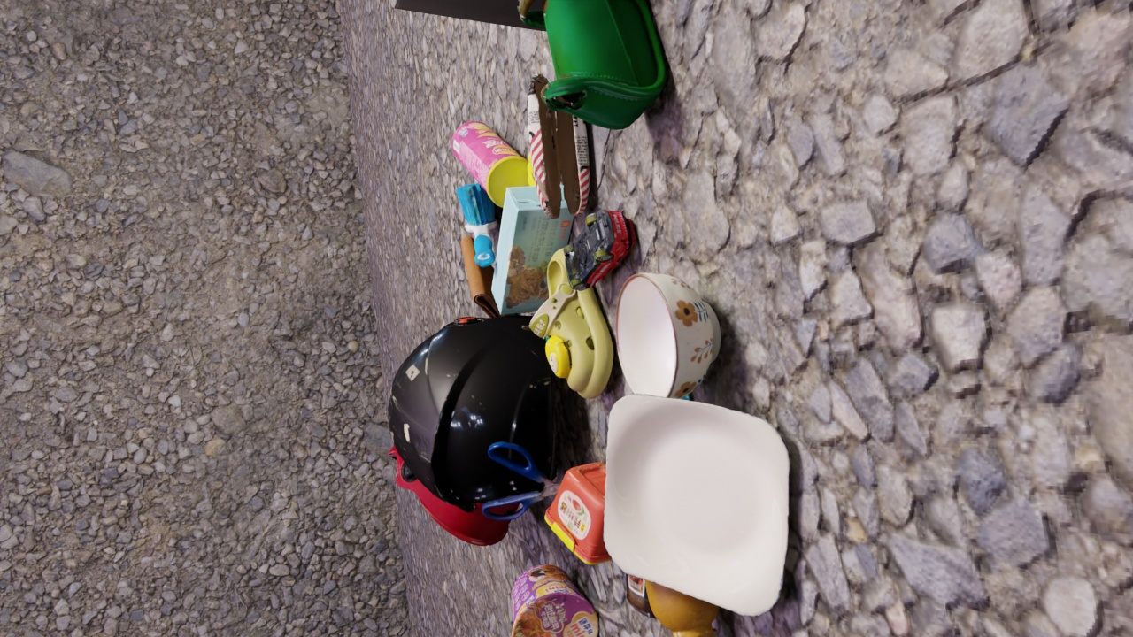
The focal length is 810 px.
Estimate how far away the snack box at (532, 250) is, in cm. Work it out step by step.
Edge pixels: (534, 187), (514, 313)
Physical size across the view ≈ 16.1 cm
Size in pixels = sqrt((534 - 514)^2 + (313 - 187)^2) = 128 px
Depth = focal length * physical size / size in pixels = 810 * 16.1 / 128 = 101.9 cm
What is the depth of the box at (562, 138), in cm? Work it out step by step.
Edge pixels: (543, 75), (552, 218)
Physical size across the view ≈ 16.2 cm
Size in pixels = sqrt((552 - 543)^2 + (218 - 75)^2) = 143 px
Depth = focal length * physical size / size in pixels = 810 * 16.2 / 143 = 91.8 cm
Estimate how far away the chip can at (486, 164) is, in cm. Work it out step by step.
Edge pixels: (461, 124), (515, 186)
Physical size across the view ≈ 11.7 cm
Size in pixels = sqrt((515 - 461)^2 + (186 - 124)^2) = 82 px
Depth = focal length * physical size / size in pixels = 810 * 11.7 / 82 = 115.6 cm
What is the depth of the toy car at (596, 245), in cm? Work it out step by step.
Edge pixels: (630, 220), (569, 281)
Physical size across the view ≈ 9.1 cm
Size in pixels = sqrt((630 - 569)^2 + (281 - 220)^2) = 86 px
Depth = focal length * physical size / size in pixels = 810 * 9.1 / 86 = 85.7 cm
